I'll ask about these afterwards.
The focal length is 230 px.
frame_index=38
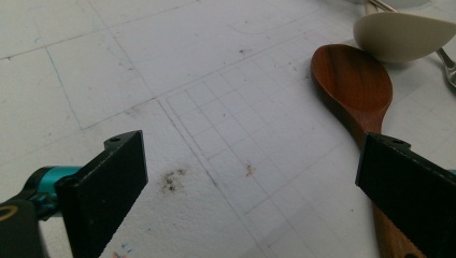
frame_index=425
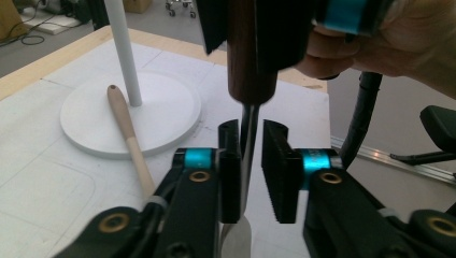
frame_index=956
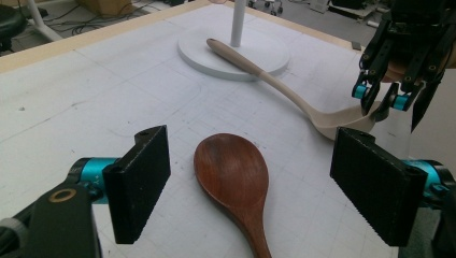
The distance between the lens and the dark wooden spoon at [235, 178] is 23.7 cm.
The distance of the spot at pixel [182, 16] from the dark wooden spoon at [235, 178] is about 43.9 cm.
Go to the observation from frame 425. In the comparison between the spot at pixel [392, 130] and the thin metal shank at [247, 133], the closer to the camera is the thin metal shank at [247, 133].
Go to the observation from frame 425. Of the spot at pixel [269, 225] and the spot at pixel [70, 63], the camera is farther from the spot at pixel [70, 63].
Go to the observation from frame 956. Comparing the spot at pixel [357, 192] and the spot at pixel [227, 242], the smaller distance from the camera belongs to the spot at pixel [357, 192].
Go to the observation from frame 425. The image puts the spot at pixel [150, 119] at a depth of 34.9 cm.
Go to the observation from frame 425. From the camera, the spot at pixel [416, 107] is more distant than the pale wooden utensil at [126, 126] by 128.4 cm.
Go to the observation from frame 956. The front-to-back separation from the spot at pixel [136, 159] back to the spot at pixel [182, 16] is 45.9 cm.
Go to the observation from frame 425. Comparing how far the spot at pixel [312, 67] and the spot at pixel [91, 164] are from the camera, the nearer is the spot at pixel [312, 67].
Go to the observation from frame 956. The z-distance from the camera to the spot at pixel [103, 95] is 31.2 cm.
